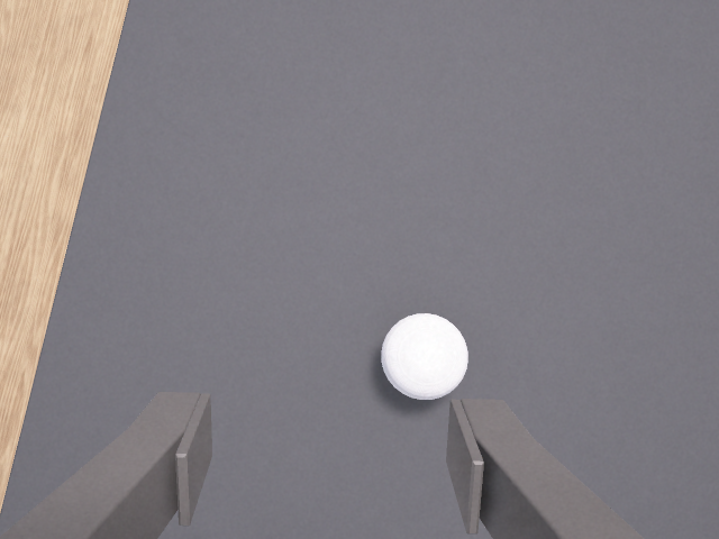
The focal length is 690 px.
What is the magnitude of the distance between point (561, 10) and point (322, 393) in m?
0.331

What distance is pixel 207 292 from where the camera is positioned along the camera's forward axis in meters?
0.497

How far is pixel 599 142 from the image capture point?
0.510 m

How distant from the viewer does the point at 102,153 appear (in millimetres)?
511

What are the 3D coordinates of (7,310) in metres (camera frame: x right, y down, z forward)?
(-0.697, 0.081, 1.326)

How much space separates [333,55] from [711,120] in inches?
10.87

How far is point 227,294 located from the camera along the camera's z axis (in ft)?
1.629

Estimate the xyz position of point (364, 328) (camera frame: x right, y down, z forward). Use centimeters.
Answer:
(0.3, 4.2, 49.3)

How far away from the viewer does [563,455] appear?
482mm

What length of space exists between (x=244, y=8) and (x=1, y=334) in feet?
3.471

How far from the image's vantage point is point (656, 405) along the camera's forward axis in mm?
486

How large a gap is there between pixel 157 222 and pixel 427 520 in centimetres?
28.5

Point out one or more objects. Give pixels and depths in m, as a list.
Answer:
- ball (425, 356): 0.434 m

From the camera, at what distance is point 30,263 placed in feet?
4.392

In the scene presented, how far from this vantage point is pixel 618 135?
0.511 m
